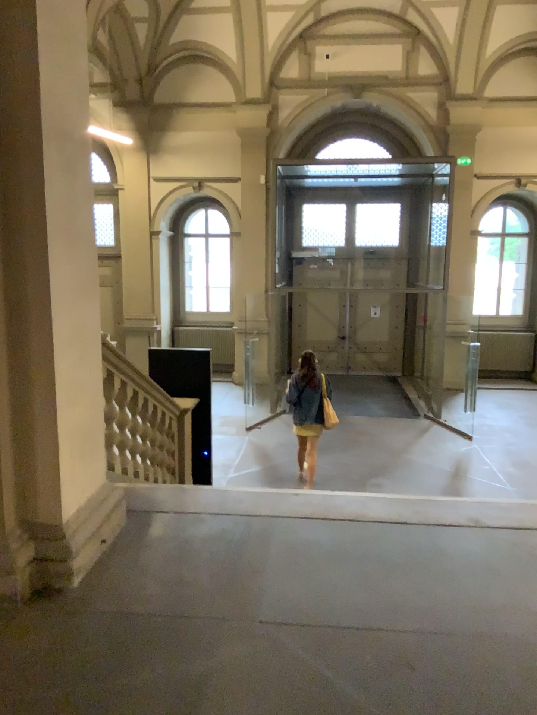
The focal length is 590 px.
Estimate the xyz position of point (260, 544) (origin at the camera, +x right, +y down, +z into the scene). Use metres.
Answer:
(-0.05, 1.00, 3.09)

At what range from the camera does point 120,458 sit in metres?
4.65

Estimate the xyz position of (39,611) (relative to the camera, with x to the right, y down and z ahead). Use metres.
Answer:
(-0.98, 1.09, 2.50)

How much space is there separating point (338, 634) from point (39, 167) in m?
2.32

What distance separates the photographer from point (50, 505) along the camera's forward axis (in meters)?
2.67

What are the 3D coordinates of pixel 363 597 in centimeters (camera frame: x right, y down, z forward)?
(42, 108, 261)

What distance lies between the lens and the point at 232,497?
3.70 meters

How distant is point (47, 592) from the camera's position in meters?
2.64

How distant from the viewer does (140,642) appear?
229 centimetres

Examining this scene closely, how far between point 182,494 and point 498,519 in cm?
190

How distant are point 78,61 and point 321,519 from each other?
264 cm

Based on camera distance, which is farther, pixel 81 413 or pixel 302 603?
pixel 81 413

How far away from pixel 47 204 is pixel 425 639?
2.42 metres

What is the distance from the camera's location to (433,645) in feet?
7.54

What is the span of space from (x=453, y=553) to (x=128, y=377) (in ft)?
8.61

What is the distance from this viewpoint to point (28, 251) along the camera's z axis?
8.45 ft

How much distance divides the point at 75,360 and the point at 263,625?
4.83ft

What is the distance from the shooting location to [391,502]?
141 inches

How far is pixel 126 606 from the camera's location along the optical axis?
2.54 meters
